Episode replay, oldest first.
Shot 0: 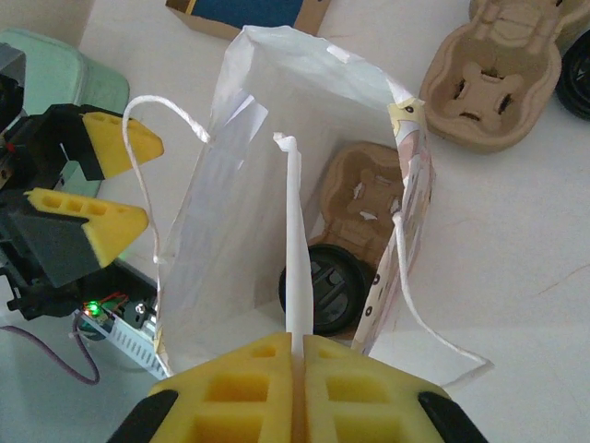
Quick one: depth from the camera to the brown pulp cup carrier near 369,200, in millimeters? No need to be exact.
438

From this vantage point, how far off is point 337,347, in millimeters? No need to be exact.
82

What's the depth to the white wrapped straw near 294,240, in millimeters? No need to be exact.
117

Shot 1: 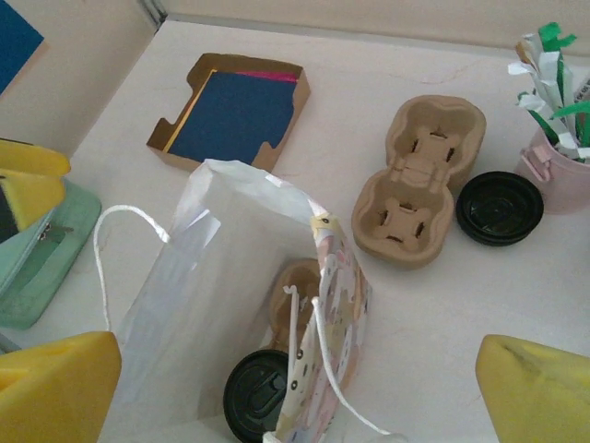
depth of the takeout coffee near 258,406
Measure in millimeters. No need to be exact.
343

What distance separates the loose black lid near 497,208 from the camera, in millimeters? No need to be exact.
441

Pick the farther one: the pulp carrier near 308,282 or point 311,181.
point 311,181

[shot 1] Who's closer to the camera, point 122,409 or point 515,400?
point 515,400

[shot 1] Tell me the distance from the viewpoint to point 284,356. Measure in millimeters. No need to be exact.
365

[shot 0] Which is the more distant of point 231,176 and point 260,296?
point 260,296

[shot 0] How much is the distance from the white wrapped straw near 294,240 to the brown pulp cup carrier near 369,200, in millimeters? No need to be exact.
335

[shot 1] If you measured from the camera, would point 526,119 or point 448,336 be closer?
point 448,336

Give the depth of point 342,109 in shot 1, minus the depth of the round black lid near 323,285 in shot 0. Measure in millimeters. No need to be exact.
251

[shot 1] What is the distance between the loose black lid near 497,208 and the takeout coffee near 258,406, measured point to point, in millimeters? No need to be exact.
357

